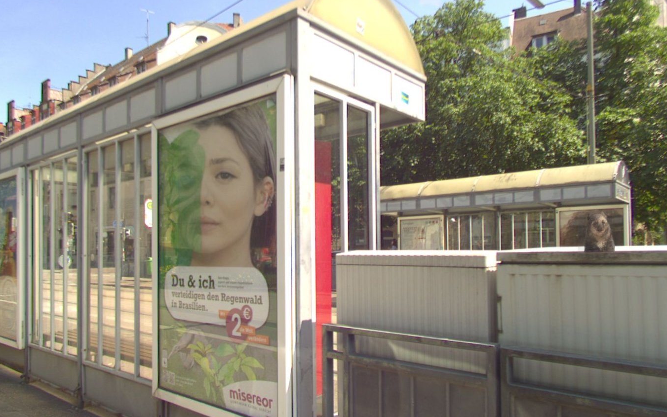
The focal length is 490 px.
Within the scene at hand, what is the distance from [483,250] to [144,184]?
8.53 feet

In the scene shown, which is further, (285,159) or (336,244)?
(336,244)

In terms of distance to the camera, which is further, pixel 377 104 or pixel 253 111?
pixel 377 104

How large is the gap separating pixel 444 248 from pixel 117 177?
8.81ft

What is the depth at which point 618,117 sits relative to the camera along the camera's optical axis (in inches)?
827

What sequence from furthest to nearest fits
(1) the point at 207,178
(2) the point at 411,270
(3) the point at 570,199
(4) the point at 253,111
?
(3) the point at 570,199
(1) the point at 207,178
(4) the point at 253,111
(2) the point at 411,270

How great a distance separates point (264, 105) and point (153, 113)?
936mm

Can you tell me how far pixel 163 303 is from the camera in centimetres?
1365

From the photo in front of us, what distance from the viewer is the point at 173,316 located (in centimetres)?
1054

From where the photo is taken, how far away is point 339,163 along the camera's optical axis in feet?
9.30

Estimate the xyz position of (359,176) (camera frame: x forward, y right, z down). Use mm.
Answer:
(2990, 150, -185)

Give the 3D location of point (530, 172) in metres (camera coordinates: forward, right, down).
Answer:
(10.35, 3.98, -0.70)

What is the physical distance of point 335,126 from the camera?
9.46 feet

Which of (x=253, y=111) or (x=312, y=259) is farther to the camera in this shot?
(x=253, y=111)

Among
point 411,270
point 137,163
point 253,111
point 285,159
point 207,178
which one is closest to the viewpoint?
point 411,270

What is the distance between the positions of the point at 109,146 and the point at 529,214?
31.8 feet

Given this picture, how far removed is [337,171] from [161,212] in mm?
1279

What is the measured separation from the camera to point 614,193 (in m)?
9.13

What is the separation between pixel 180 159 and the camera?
3127 mm

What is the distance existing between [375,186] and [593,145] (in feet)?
59.0

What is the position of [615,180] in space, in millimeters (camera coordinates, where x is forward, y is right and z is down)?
(9167, 4990, -467)

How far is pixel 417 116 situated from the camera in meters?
3.62

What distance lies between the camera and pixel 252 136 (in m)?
2.73
